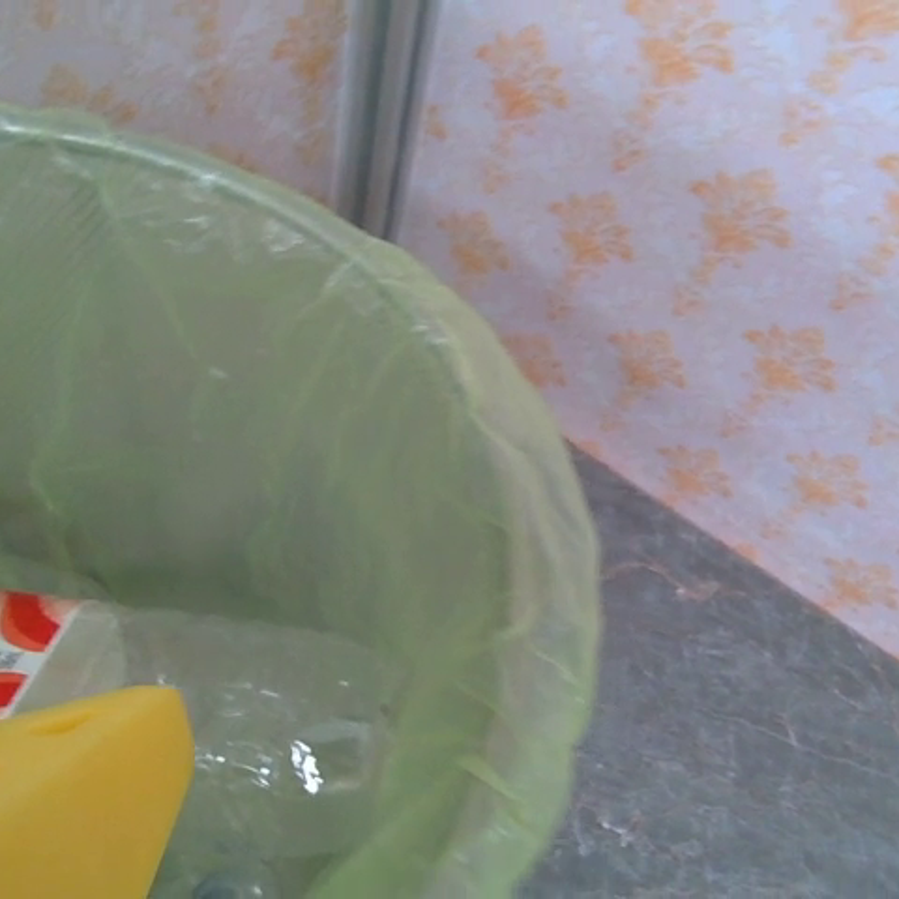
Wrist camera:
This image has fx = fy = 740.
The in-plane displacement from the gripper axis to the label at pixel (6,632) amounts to 0.170 m left and 0.077 m down.
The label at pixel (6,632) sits 0.215 m from the gripper's fingertips.
